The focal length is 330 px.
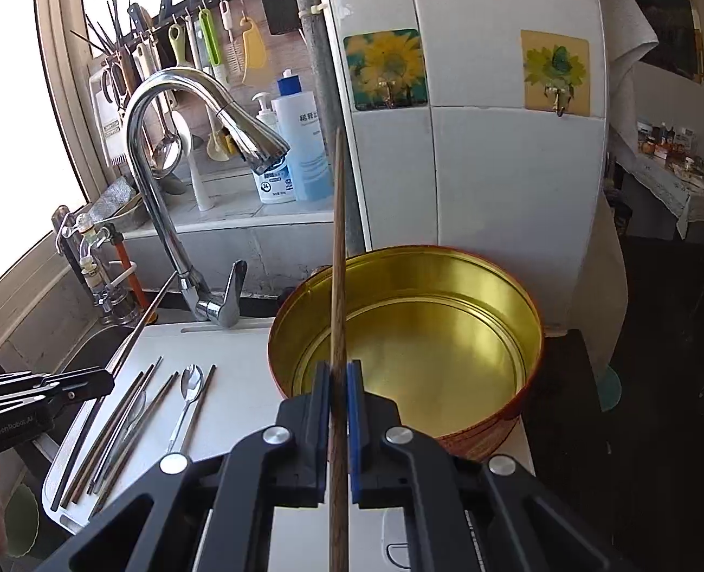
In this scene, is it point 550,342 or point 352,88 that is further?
point 550,342

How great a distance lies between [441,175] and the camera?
0.347 m

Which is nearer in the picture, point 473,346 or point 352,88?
point 352,88

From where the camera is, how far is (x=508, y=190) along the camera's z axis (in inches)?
13.14

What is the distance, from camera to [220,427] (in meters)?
0.332

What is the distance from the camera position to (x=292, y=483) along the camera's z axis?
0.061m

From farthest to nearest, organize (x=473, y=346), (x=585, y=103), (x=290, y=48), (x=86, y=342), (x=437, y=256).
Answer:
1. (x=86, y=342)
2. (x=290, y=48)
3. (x=437, y=256)
4. (x=473, y=346)
5. (x=585, y=103)

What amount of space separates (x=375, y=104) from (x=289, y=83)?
0.555ft

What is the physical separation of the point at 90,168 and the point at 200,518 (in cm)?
93.9

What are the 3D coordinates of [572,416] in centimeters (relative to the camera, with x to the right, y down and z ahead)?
(27.2, 15.8, 31.8)

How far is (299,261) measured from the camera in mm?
549

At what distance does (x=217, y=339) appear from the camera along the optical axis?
1.510 feet

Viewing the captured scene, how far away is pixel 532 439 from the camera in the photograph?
0.304m

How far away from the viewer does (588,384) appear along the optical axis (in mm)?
349

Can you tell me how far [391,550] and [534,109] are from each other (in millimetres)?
429

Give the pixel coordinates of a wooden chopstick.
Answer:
[337,263]

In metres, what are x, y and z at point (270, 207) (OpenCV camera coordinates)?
(-0.139, -0.134, 0.544)

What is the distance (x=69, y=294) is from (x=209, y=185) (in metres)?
0.438
